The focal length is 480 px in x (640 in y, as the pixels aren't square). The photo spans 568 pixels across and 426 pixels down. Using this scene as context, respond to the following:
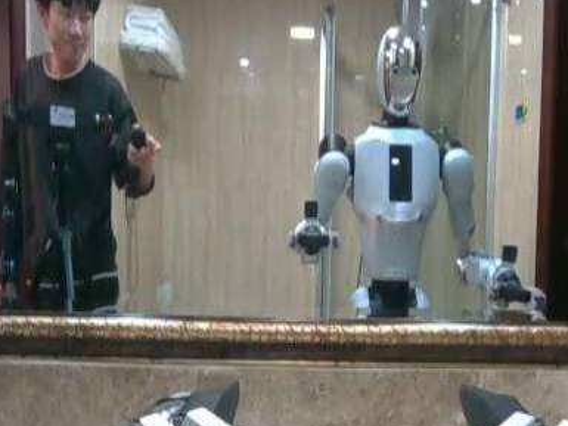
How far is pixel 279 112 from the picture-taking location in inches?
114.59

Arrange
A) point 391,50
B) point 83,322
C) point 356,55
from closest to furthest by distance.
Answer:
1. point 83,322
2. point 391,50
3. point 356,55

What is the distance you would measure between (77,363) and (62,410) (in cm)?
5.8

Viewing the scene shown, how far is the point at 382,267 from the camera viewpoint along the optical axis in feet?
4.759

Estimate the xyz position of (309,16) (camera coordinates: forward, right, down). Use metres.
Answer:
(2.930, 0.156, -0.899)

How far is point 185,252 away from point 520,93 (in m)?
1.887

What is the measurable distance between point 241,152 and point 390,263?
1608 millimetres

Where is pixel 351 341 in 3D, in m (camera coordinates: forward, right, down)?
(0.715, 0.103, 0.145)

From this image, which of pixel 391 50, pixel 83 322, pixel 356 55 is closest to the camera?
pixel 83 322

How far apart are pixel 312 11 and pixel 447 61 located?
0.872 meters

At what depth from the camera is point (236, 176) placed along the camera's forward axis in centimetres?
287.9

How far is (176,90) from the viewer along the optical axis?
294.5 cm

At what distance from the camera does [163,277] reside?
9.228 ft

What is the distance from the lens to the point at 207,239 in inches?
111.56

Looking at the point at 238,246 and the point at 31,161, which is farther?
the point at 238,246

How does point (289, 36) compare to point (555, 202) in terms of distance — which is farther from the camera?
point (289, 36)

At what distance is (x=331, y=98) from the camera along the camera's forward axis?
2.809m

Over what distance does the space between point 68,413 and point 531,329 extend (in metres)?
0.714

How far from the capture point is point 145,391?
74.2 centimetres

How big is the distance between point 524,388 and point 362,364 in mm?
255

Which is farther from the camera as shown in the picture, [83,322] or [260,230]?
[260,230]

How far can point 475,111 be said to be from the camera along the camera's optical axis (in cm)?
261.0

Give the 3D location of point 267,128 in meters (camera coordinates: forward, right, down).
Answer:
(2.905, -0.094, -0.383)
